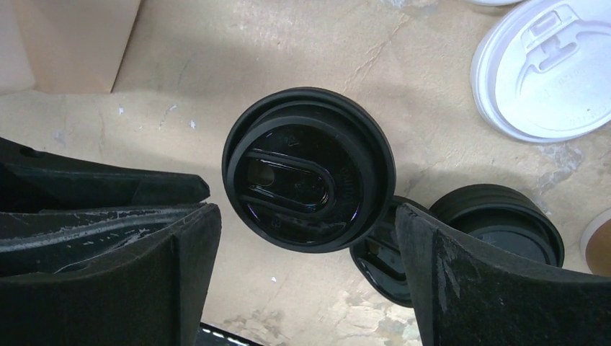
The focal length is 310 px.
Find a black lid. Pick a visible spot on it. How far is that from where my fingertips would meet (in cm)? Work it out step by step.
Where the fingertips would meet: at (307, 210), depth ~ 15.0 cm
Black lid: at (308, 162), depth ~ 14.3 cm
Forward = object depth - fingertip depth = 14.3 - 15.0 = -0.7 cm
Right of the fingertips ~ 0.0 cm
Down from the fingertips ~ -2.2 cm
Straight-line distance = sqrt(forward**2 + right**2 + down**2) = sqrt((-0.7)**2 + 0.0**2 + (-2.2)**2) = 2.3 cm
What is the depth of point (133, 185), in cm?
15.8
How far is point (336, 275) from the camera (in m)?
0.291
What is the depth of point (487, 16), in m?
0.193
